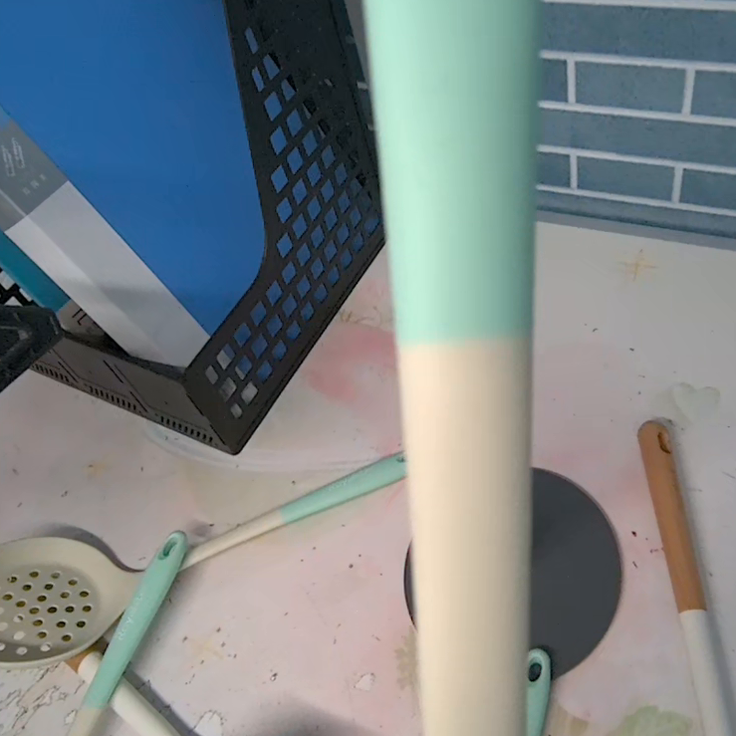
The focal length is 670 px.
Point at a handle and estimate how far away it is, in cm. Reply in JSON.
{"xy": [658, 442], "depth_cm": 46.4}
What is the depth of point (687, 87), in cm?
52.2
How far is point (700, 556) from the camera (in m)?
0.434
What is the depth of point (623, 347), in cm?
53.7
